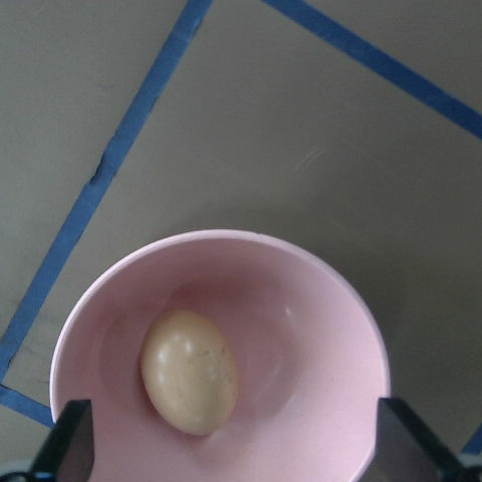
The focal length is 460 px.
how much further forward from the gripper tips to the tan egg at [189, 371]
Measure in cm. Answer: I'd say 5.3 centimeters.
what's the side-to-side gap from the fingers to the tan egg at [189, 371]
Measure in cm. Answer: It comes to 1.5 centimeters left.
